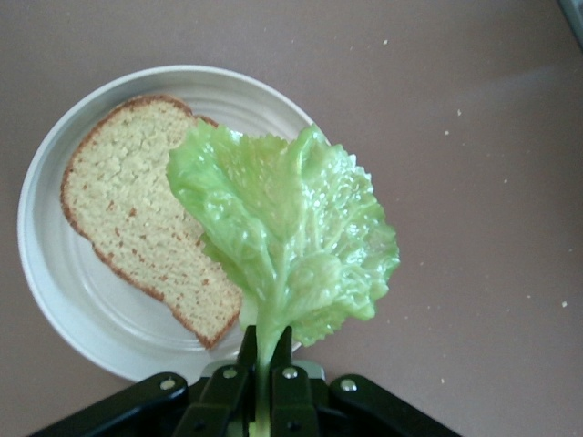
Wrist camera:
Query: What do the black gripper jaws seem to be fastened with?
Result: They seem to be fastened with metal screws.
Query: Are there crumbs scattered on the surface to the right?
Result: Yes, there are a few small, pale crumbs on it.
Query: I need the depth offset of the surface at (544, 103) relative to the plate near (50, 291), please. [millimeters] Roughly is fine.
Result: 77 millimeters
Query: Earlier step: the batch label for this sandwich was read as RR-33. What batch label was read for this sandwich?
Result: RR-33
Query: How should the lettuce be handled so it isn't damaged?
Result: Hold it gently by the stem, since the leaf can tear or bruise if squeezed hard.
